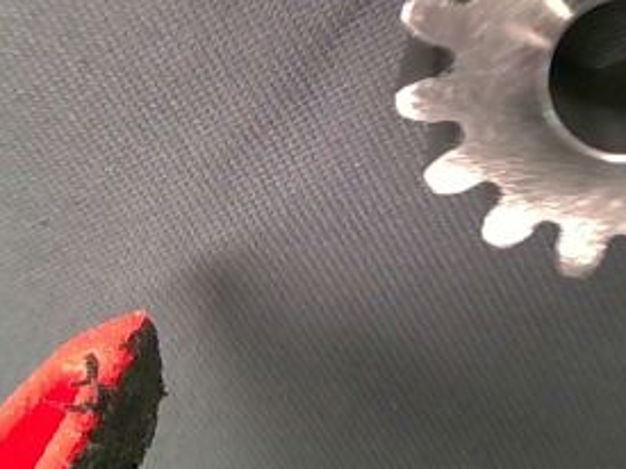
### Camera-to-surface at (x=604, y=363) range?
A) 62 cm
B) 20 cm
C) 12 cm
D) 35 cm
C

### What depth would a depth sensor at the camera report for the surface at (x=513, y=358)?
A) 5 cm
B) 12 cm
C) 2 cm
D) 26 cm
B

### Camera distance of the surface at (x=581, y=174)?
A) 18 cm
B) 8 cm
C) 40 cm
B

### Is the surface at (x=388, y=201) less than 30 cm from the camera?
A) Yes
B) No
A

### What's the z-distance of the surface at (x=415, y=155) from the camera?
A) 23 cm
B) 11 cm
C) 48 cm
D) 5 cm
B

